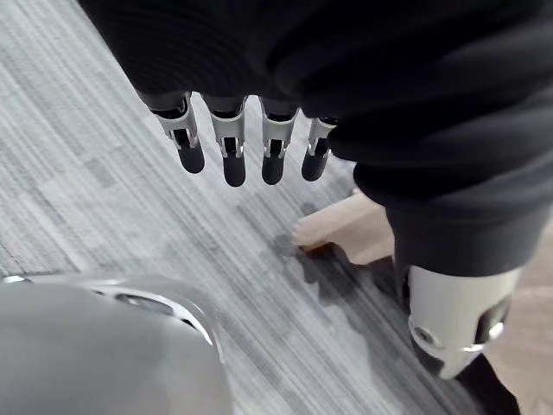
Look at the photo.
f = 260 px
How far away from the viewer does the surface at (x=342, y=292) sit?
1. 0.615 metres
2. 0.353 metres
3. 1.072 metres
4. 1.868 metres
1. 0.615 metres
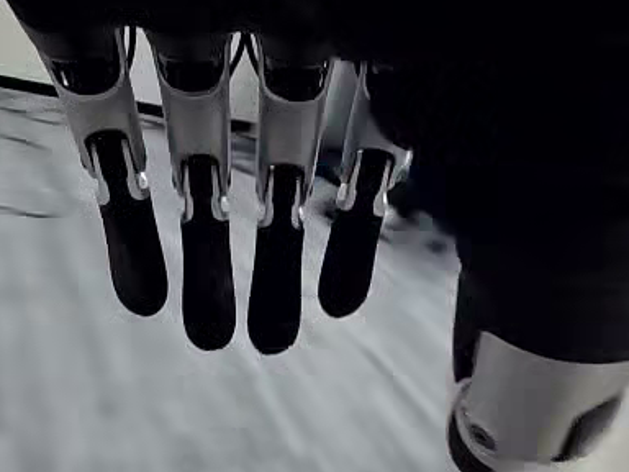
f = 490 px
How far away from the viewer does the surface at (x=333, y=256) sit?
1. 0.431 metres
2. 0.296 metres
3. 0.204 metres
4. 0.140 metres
4. 0.140 metres
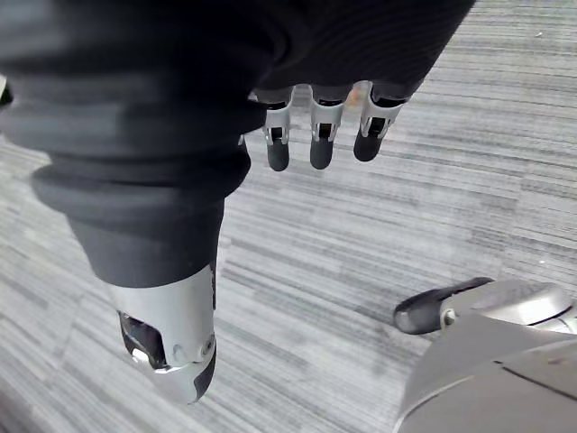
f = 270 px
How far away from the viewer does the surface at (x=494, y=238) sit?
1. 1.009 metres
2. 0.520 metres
2. 0.520 metres
